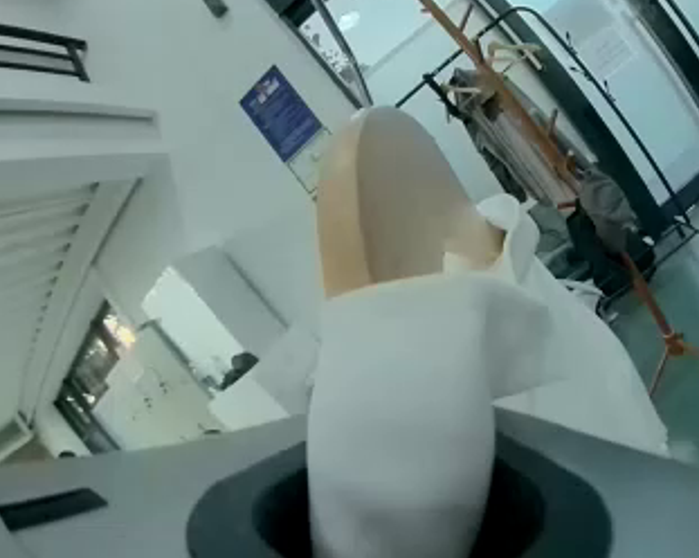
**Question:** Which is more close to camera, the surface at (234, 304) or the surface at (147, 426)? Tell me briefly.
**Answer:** Going with the surface at (234, 304).

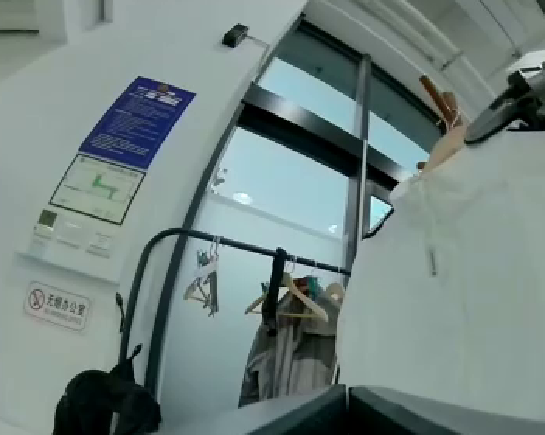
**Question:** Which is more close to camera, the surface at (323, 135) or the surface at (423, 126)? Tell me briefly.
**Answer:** Going with the surface at (323, 135).

